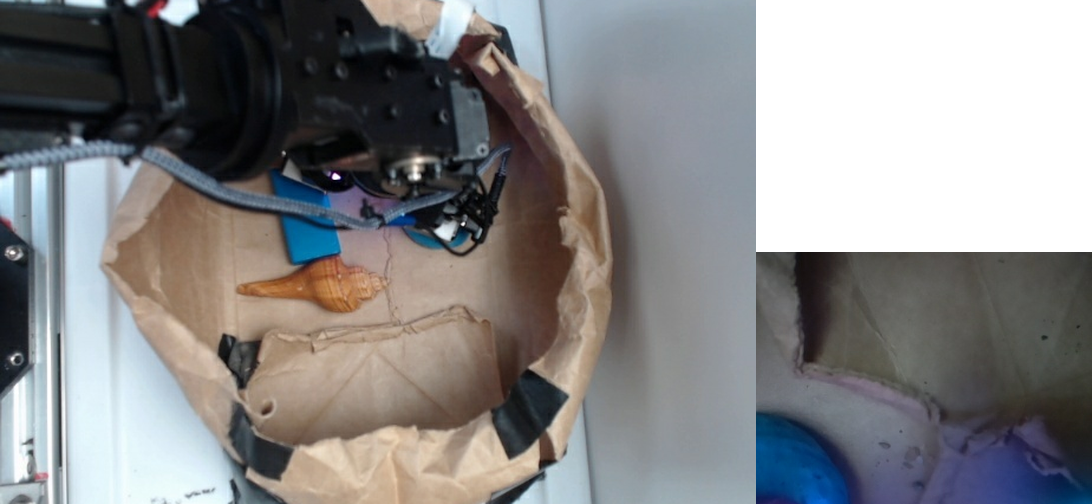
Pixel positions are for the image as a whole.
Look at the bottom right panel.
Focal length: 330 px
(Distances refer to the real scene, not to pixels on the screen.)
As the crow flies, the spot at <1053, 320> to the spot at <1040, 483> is 3.9 centimetres.
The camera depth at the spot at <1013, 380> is 7.7 centimetres.
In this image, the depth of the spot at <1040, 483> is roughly 7.6 centimetres.
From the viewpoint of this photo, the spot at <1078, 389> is 7.7 centimetres away.
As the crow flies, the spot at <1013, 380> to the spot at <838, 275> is 4.5 centimetres.
